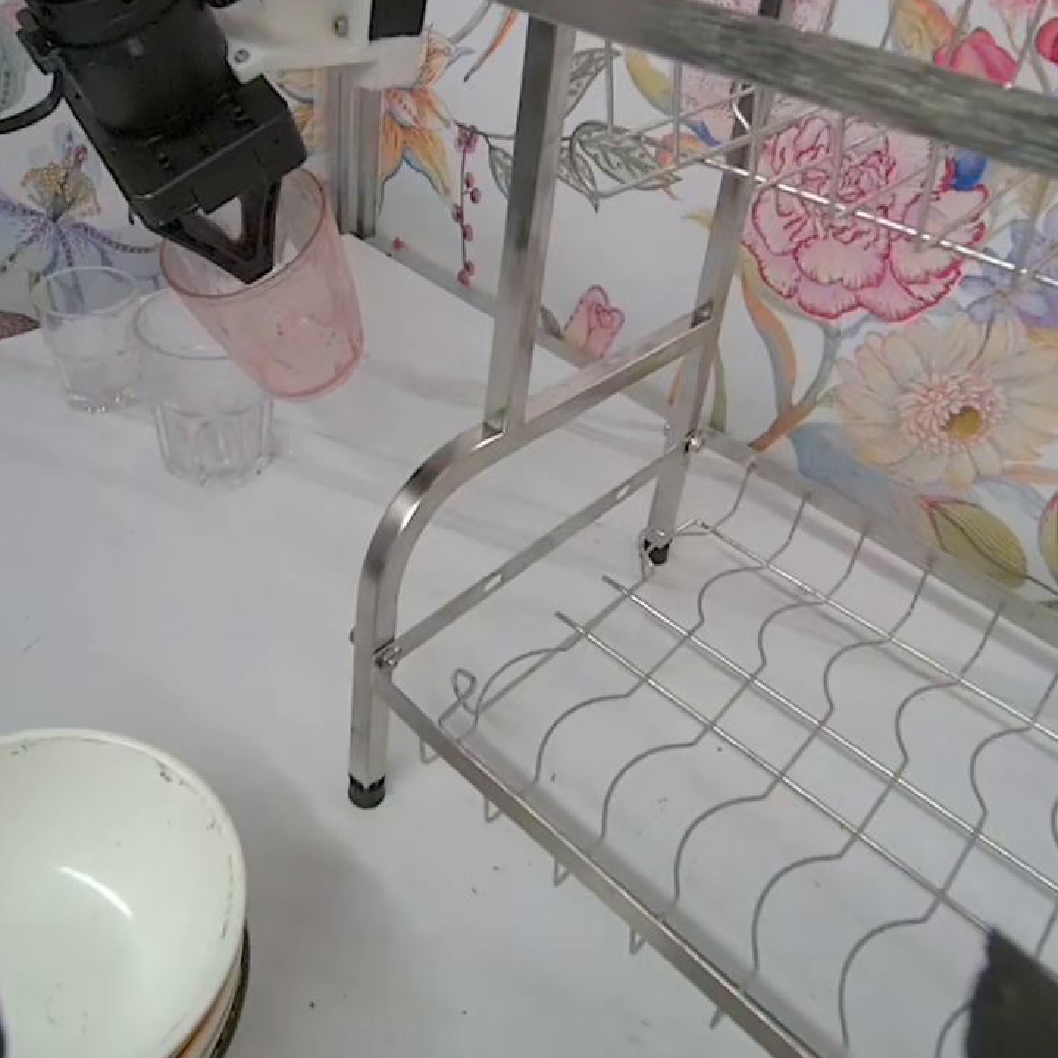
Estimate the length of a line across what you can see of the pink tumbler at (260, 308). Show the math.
True size ≈ 6.6 cm
Endpoints: (212, 335), (347, 262)
Apparent size = √((347 - 212)² + (335 - 262)²) = 153 px
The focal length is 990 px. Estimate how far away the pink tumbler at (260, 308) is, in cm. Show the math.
Distance = focal length × true size / apparent size = 990 × 6.6 / 153 = 42.7 cm
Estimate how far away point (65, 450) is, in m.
0.610
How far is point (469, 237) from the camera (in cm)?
86.1
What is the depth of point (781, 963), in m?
0.395
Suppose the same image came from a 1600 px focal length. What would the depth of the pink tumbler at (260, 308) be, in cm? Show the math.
Distance = focal length × true size / apparent size = 1600 × 6.6 / 153 = 69.0 cm
